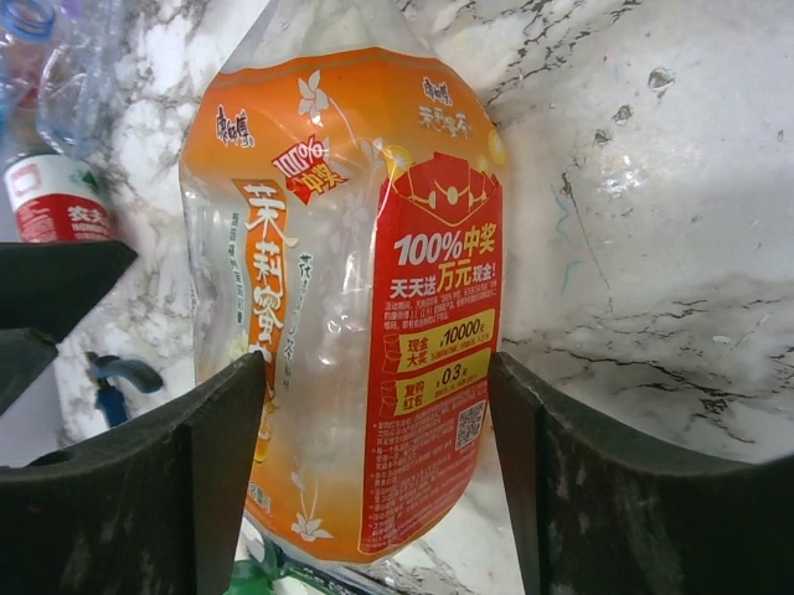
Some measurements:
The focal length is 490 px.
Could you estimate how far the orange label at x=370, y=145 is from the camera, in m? 0.109m
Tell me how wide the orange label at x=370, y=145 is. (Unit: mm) 77mm
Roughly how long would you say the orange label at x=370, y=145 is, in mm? 129mm
